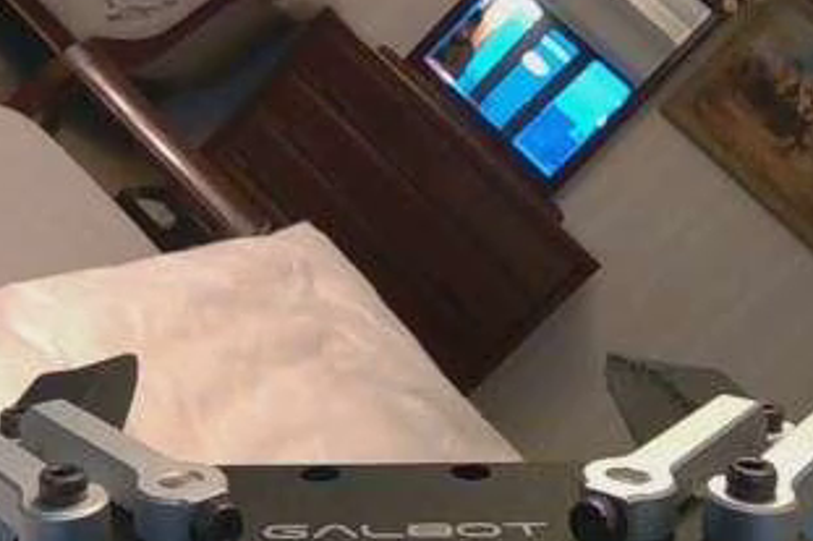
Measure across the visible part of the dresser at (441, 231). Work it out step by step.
Real size: about 110.2 cm
Opposite edges: (269, 78), (539, 318)
Size in pixels = sqrt((539 - 269)^2 + (318 - 78)^2) = 361 px
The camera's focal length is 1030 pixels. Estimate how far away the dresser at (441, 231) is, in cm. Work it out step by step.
Distance from the camera = focal length * real size / size in pixels = 1030 * 110.2 / 361 = 314.4 cm
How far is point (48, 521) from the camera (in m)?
0.124
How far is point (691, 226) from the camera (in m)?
3.463
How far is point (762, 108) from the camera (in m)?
3.416
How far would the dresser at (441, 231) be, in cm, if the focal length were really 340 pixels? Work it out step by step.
Distance from the camera = focal length * real size / size in pixels = 340 * 110.2 / 361 = 103.8 cm
